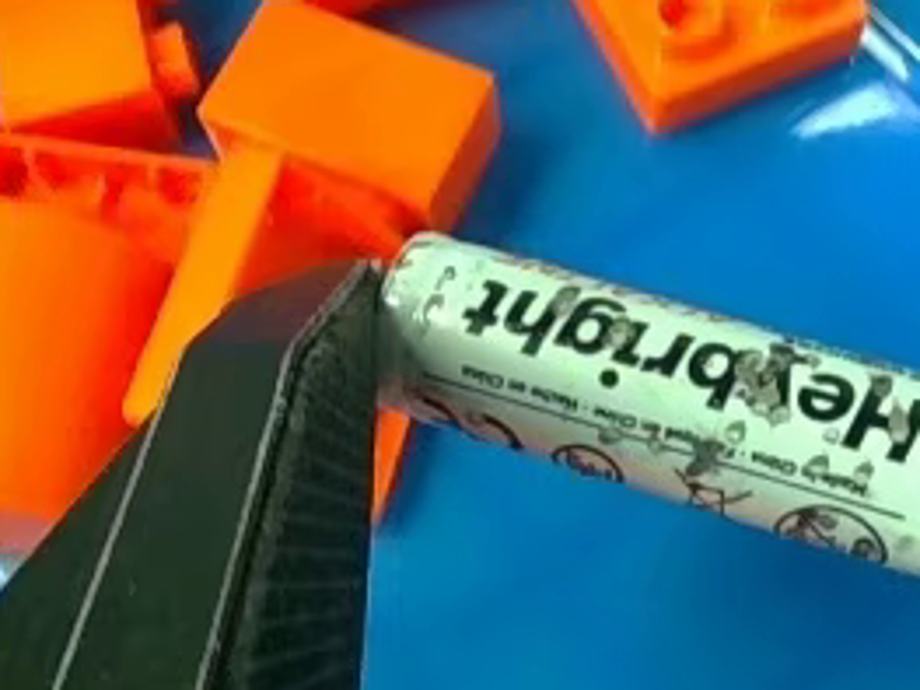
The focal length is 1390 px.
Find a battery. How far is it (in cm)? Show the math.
Position in the image: (883, 464)
Edge pixels: (686, 502), (737, 324)
Apparent size = √((737 - 686)² + (502 - 324)²) = 185 px
Real size ≈ 1.3 cm
Distance = focal length × real size / apparent size = 1390 × 1.3 / 185 = 9.8 cm
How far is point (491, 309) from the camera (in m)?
0.102
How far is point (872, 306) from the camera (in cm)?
16.4
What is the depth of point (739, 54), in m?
0.172
